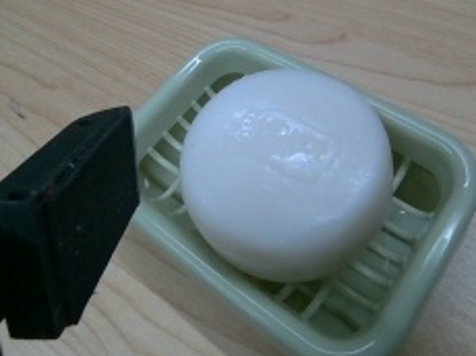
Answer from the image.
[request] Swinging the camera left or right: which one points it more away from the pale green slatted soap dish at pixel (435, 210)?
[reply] Left.
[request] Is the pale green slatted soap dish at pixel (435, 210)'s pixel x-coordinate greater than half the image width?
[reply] Yes.
